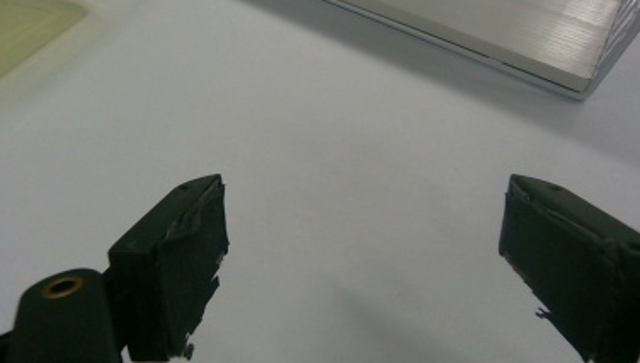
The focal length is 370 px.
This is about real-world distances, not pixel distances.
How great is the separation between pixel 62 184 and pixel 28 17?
5.65 inches

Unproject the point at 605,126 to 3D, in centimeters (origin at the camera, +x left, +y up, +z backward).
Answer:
(-17.0, 3.2, -21.3)

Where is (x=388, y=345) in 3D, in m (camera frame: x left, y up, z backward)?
(-0.027, -0.064, -0.145)

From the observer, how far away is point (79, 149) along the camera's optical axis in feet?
0.659

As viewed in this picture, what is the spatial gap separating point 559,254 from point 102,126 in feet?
0.732

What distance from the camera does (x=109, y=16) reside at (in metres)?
0.275

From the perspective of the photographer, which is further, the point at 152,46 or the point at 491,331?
the point at 152,46

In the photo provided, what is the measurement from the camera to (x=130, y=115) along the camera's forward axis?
21.6 cm

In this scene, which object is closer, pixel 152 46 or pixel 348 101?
pixel 348 101

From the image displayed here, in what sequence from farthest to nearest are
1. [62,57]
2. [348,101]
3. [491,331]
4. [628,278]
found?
1. [62,57]
2. [348,101]
3. [491,331]
4. [628,278]

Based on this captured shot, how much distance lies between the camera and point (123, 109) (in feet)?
0.715

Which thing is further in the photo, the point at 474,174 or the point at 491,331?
the point at 474,174

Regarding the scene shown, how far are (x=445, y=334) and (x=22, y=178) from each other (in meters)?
0.213

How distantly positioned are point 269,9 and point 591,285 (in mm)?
280

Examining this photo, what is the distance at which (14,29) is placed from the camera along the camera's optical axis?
242 mm

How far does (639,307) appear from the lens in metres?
0.062

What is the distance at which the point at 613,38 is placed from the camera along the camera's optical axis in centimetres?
22.1

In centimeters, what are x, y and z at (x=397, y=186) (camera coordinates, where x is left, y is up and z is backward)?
(-4.0, -0.3, -18.8)

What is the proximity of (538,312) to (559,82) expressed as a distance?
0.151 metres

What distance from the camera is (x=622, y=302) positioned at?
0.062 m

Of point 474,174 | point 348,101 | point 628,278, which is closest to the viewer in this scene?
point 628,278

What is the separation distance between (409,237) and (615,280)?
11.1 cm

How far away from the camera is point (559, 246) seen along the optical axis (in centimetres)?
7.3
